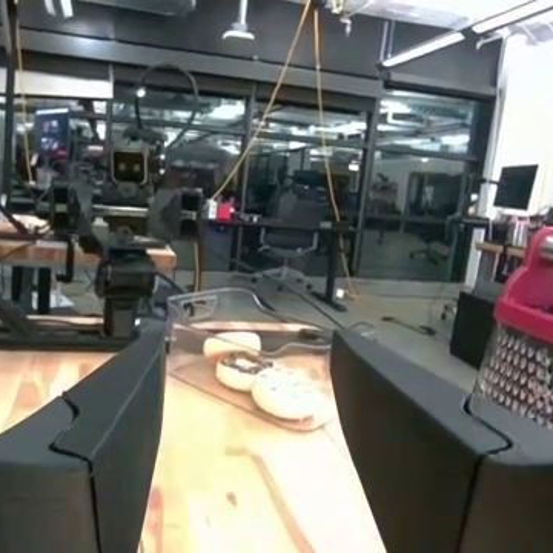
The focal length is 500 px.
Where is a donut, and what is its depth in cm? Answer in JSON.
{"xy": [286, 397], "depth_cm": 59.0}
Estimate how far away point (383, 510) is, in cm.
8.3
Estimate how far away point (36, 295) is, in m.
3.029
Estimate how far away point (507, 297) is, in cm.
36.3
